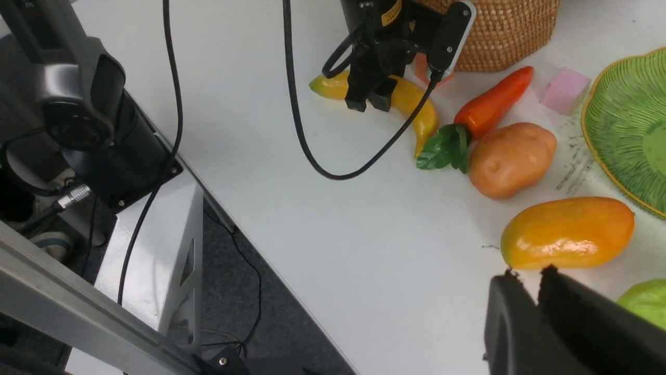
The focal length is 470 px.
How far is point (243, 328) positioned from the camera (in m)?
1.290

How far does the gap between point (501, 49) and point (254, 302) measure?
0.995 m

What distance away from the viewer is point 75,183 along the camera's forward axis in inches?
21.80

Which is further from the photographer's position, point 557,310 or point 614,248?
point 614,248

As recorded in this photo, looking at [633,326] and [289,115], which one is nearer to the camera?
[633,326]

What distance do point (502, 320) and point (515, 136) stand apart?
0.422m

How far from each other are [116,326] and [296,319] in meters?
1.034

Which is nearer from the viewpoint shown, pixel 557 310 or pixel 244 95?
pixel 557 310

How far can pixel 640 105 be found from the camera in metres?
0.541

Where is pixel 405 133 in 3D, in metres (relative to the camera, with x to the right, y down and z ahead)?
(0.075, -0.077, 0.572)

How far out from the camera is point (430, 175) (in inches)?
21.01

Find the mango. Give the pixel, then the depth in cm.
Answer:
(567, 232), 41.6 cm

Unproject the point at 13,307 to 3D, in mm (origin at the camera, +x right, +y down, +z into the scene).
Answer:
(-145, 49, 208)

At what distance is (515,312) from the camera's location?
0.302ft

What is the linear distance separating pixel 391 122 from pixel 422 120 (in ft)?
0.165

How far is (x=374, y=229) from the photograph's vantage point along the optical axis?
50.6 centimetres

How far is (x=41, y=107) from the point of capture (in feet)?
1.425

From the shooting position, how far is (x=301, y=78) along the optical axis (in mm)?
650
